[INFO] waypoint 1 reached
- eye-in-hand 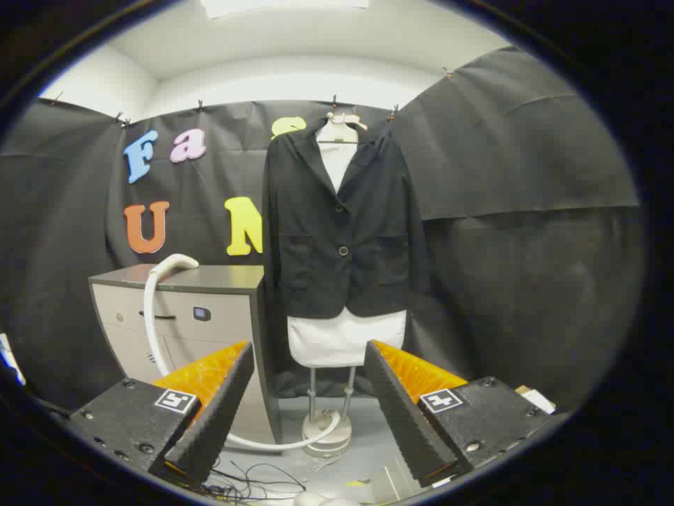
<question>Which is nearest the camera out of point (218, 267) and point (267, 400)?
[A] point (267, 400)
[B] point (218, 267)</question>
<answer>[A]</answer>
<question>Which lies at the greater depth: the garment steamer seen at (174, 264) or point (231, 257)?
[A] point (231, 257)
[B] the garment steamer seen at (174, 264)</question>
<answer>[A]</answer>
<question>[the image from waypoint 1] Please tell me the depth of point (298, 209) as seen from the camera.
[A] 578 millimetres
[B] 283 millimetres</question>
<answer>[A]</answer>
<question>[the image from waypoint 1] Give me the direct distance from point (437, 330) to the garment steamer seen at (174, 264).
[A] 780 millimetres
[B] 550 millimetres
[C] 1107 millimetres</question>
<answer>[C]</answer>
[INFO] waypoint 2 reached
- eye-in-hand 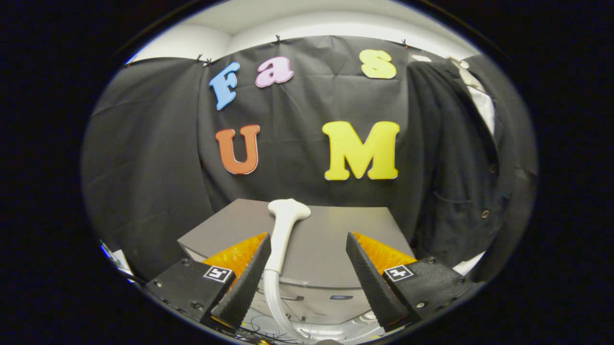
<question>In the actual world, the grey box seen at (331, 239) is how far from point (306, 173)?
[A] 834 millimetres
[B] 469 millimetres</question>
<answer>[B]</answer>
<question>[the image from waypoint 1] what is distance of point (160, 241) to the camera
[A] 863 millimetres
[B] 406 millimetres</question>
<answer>[A]</answer>
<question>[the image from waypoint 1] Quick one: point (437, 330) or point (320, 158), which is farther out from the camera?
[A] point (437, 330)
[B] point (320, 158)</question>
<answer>[A]</answer>
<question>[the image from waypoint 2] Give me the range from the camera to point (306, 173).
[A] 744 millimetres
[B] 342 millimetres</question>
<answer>[A]</answer>
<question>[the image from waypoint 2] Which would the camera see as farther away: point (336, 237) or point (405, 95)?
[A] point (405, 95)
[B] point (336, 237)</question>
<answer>[A]</answer>
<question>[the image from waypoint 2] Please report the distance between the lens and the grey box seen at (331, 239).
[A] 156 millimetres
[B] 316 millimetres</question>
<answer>[B]</answer>
